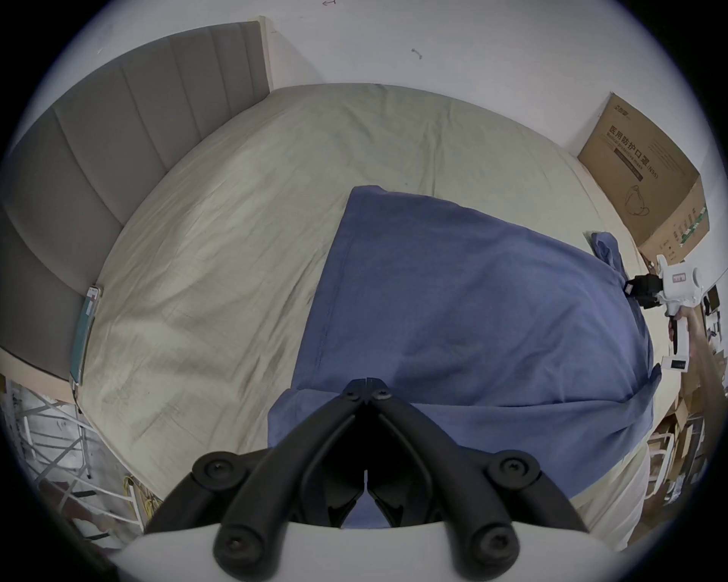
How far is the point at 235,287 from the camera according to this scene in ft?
0.608

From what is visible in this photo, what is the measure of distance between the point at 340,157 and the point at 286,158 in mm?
87

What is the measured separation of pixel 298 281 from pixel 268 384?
0.309 feet

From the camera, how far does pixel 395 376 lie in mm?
153

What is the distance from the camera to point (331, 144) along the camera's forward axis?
1.002ft

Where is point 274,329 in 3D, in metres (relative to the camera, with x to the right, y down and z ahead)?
(-0.076, 0.032, 0.171)

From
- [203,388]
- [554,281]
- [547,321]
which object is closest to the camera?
[203,388]

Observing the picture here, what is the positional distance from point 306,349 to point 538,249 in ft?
0.956

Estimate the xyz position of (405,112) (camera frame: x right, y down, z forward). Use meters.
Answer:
(0.101, -0.443, 0.405)

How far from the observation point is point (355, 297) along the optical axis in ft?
0.601

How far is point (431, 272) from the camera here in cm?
19.6

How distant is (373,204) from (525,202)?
10.60 inches

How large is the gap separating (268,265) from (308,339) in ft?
0.281

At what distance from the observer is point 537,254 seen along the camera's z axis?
0.689ft

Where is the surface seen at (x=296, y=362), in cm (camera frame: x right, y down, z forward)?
(-5.4, 5.6, 16.0)

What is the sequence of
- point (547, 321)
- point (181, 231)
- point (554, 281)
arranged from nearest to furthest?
point (547, 321) → point (554, 281) → point (181, 231)

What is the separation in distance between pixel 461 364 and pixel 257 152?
1.403ft

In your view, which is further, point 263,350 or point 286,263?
point 286,263

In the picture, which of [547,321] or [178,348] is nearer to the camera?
[178,348]

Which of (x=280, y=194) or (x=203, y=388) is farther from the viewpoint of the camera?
(x=280, y=194)

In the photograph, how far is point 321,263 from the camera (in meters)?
0.201

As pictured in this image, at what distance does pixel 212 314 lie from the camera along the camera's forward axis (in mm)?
171

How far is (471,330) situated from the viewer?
0.173m
